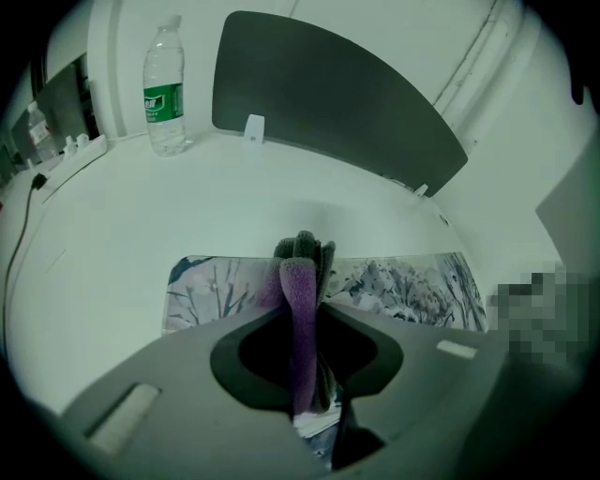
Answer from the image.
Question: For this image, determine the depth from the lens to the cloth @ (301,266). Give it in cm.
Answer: 9.9

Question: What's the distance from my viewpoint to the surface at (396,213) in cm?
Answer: 29.4

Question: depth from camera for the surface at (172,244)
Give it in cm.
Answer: 11.1

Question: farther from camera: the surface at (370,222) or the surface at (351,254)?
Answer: surface at (370,222)

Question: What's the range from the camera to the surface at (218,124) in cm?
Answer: 21.9

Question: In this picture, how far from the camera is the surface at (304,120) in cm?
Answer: 24.5

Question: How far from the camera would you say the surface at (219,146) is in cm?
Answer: 22.3

